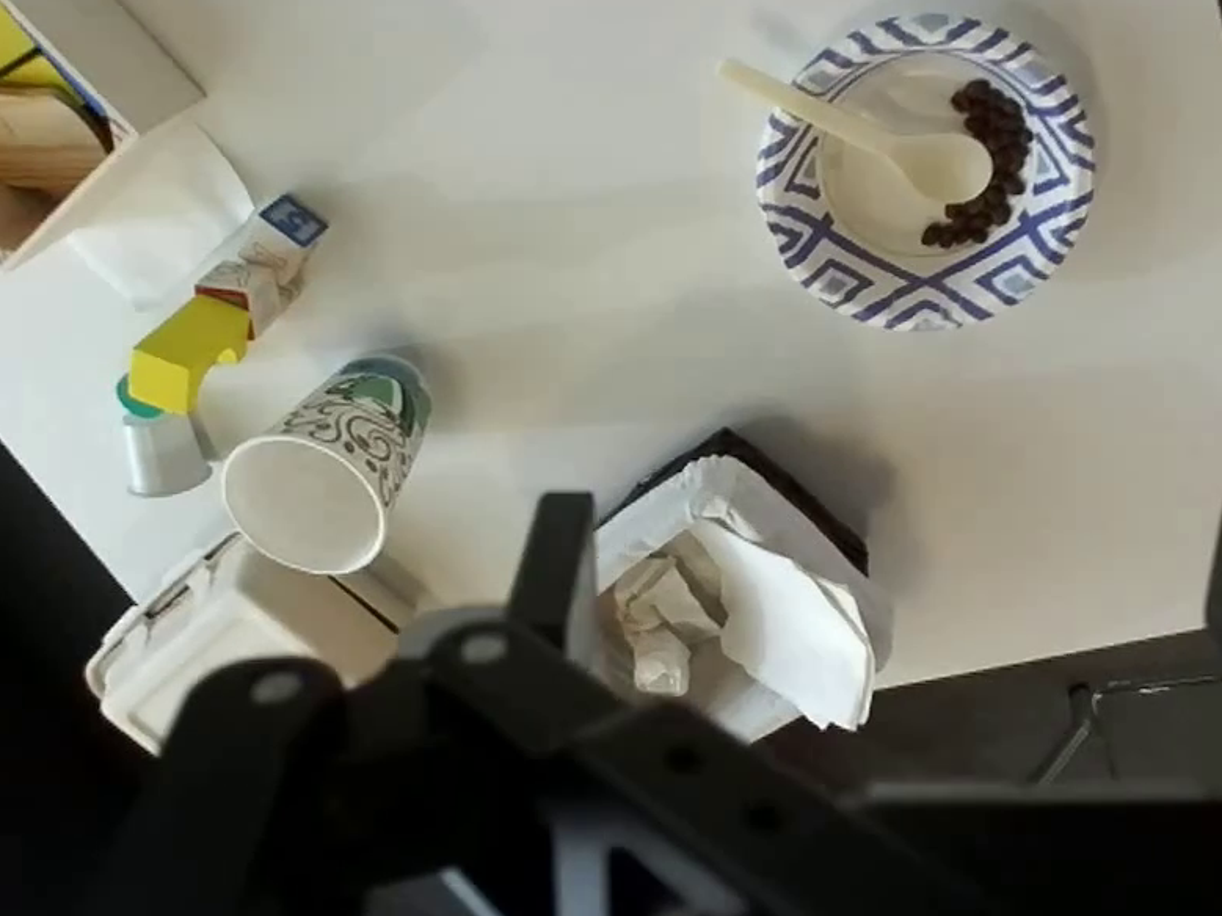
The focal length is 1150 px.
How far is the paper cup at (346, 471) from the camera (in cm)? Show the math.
Actual span ≈ 12.0 cm
Edge pixels: (252, 544), (430, 408)
Apparent span = √((430 - 252)² + (544 - 408)²) = 224 px
Depth = focal length × actual span / apparent span = 1150 × 12.0 / 224 = 61.6 cm
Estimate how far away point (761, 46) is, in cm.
53.8
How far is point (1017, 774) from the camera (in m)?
1.788
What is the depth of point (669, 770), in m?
0.090
